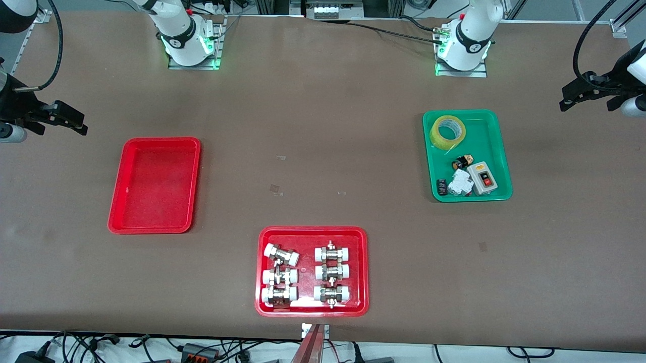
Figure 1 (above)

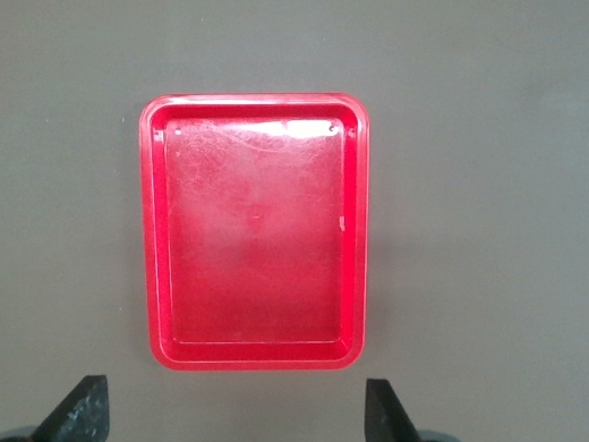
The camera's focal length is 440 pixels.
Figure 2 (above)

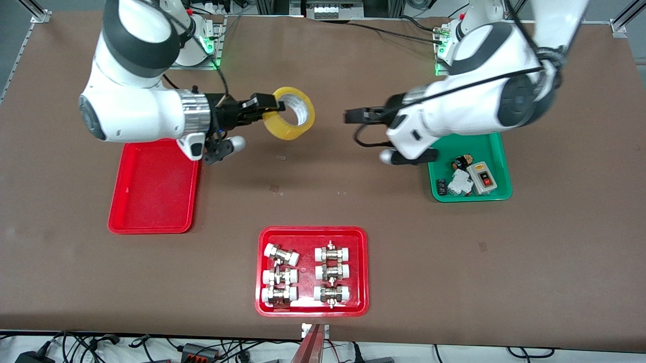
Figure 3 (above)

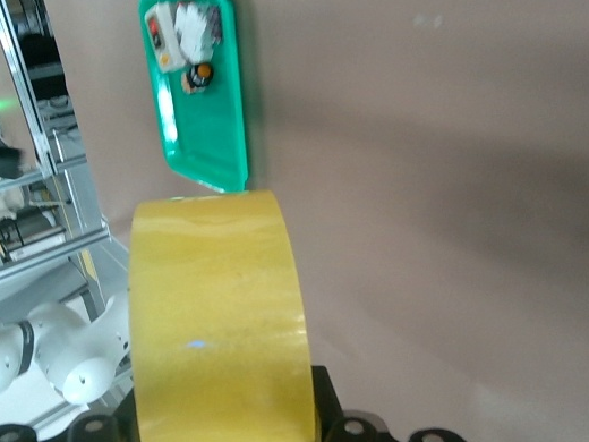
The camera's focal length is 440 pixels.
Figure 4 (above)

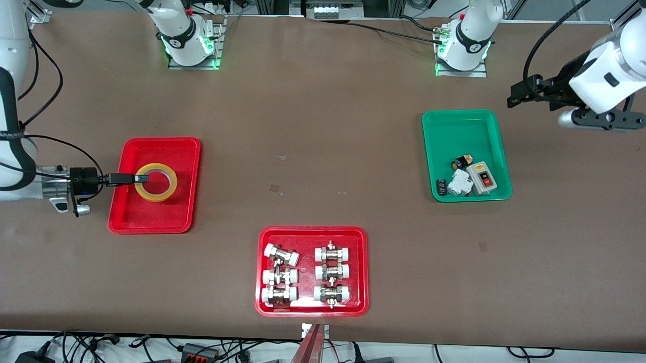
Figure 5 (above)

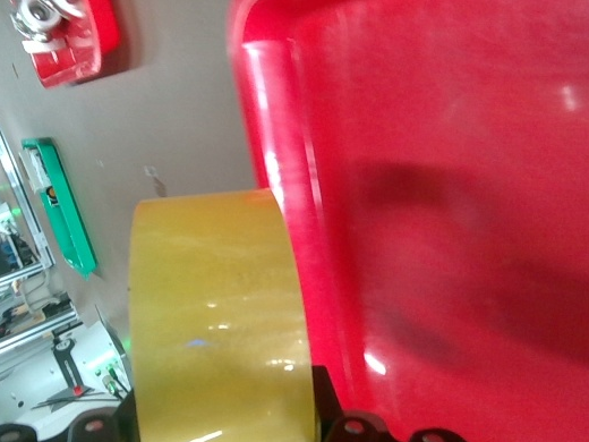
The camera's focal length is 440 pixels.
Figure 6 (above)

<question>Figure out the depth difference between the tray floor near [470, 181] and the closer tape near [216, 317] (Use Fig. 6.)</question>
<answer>Around 7.1 centimeters</answer>
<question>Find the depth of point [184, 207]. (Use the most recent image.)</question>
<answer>Around 14.9 centimeters</answer>
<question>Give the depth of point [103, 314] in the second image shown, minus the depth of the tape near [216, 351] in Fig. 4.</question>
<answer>42.8 centimeters</answer>
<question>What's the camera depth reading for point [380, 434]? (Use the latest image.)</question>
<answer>Around 11.7 centimeters</answer>
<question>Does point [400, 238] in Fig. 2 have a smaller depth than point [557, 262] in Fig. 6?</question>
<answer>No</answer>
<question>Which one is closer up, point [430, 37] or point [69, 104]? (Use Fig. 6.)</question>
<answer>Point [430, 37]</answer>
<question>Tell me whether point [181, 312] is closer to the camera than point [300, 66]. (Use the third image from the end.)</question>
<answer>Yes</answer>
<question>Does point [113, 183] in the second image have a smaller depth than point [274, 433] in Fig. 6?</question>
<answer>No</answer>
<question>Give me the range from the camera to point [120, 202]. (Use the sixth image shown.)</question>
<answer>Around 64.1 centimeters</answer>
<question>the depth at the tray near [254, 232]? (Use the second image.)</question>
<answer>Around 54.8 centimeters</answer>
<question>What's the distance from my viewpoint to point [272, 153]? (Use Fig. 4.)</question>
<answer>Around 70.8 centimeters</answer>
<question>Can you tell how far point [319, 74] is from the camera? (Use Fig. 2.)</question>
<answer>Around 53.1 centimeters</answer>
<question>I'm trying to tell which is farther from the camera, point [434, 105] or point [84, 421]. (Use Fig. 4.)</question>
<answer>Point [434, 105]</answer>
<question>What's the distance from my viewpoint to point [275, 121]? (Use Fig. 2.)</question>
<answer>Around 53.3 centimeters</answer>
